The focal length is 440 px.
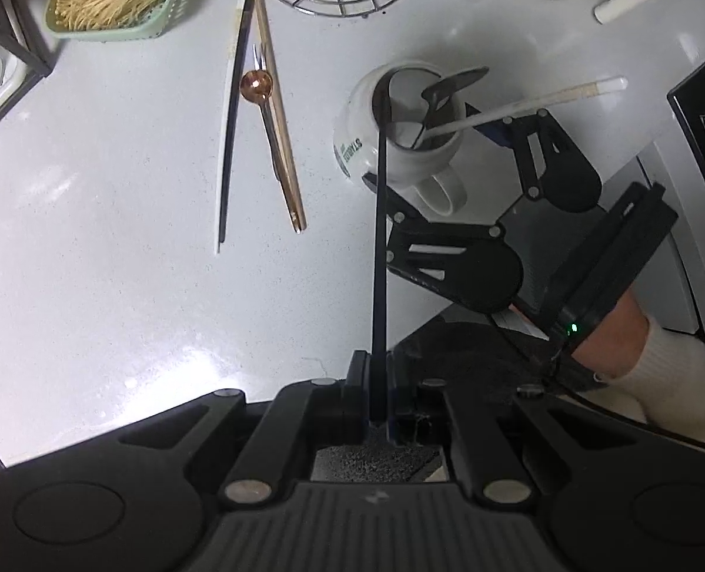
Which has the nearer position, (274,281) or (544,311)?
(544,311)

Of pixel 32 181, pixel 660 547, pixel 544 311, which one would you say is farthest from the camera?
pixel 32 181

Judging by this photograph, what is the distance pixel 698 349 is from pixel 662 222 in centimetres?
14.9

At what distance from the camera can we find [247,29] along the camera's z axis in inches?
14.15

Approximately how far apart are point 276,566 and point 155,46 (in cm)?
43.9

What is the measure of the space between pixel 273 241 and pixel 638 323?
0.983ft

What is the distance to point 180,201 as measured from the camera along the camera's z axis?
1.206 ft

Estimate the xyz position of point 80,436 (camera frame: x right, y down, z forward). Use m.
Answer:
(-0.278, 0.156, 0.371)

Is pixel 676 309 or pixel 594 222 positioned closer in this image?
pixel 594 222

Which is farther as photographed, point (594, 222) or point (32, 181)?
point (32, 181)

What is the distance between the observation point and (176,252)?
0.371 metres

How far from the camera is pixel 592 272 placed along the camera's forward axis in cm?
19.0

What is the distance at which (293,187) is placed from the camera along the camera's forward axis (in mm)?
379

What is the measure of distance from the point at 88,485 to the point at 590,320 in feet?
0.665

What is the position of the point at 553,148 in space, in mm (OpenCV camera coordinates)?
(137, -94, 271)

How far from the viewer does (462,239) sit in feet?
0.892

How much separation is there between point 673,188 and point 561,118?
19.8 centimetres

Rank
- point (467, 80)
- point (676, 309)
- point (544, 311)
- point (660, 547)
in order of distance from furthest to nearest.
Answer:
point (676, 309), point (467, 80), point (544, 311), point (660, 547)

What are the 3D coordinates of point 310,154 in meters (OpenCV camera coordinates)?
(-0.038, -0.116, 0.380)

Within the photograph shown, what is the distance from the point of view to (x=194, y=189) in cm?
36.8

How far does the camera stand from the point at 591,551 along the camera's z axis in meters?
0.044

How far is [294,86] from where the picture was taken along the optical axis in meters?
0.372

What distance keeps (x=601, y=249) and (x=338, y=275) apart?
0.787 feet
